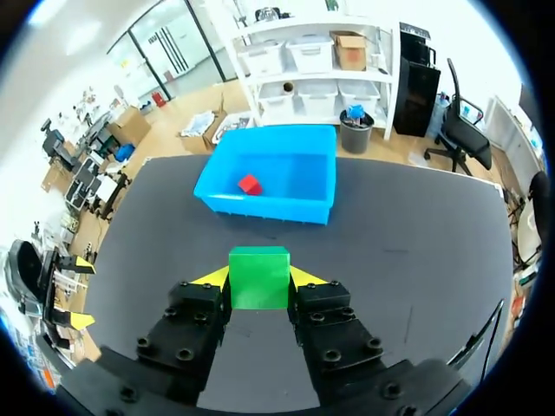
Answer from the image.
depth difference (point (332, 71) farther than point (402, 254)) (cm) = 68.9
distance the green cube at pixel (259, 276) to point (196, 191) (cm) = 24.3
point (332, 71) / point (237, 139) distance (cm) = 100.7
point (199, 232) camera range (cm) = 33.6
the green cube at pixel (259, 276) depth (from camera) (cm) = 9.4
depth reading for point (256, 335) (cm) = 21.4
